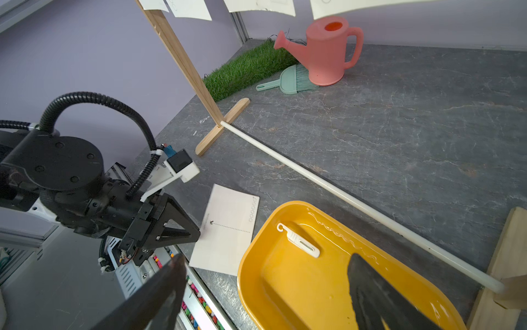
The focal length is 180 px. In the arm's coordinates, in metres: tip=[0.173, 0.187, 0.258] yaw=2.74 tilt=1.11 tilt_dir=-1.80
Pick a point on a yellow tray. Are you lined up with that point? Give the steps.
Yellow tray: at (293, 288)
Going straight down, the gripper lands at: (317, 289)
Gap right in the picture: about -0.037 m
Gap up in the picture: about 0.003 m
Picture right, in the arm's axes = (cos(yaw), sin(yaw)) = (cos(2.74), sin(2.74)) = (-0.920, 0.391)
Picture up, in the arm's axes = (-sin(yaw), cos(yaw)) = (-0.391, -0.920)
Move = gap right * picture right + gap up * picture up = -0.037 * (-0.920, 0.391) + 0.003 * (-0.391, -0.920) = (0.033, -0.017) m
New position = tip + move = (0.173, 0.187) + (0.033, -0.017) = (0.206, 0.170) m
Distance to move = sqrt(0.033^2 + (-0.017)^2) = 0.037 m
Lined up (within 0.02 m)? 0.037 >= 0.02, so no
